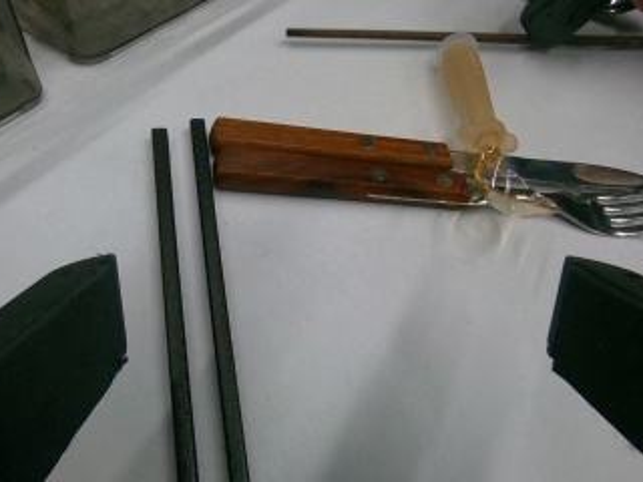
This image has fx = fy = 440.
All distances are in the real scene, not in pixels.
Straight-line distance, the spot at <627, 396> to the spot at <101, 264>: 9 cm.
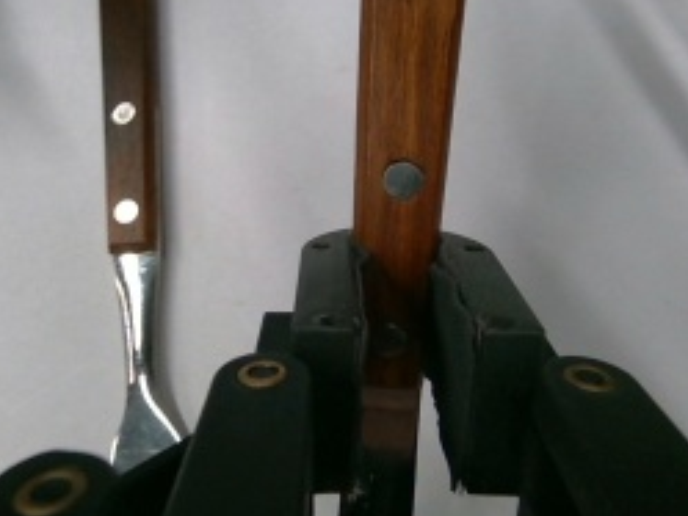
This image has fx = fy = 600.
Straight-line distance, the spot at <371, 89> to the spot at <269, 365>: 4 cm.
